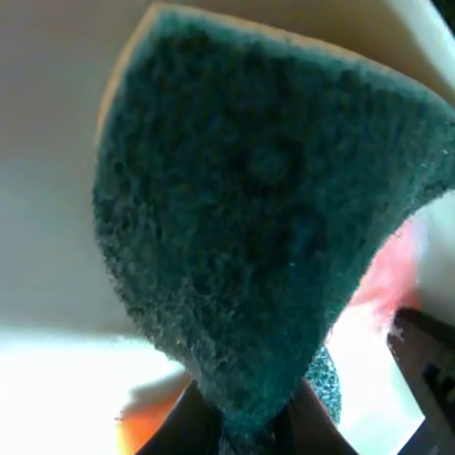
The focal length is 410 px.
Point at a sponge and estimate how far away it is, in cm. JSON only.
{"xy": [279, 147], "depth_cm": 6.5}
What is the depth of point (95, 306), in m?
0.089
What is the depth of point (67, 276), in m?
0.084
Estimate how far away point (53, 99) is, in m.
0.067
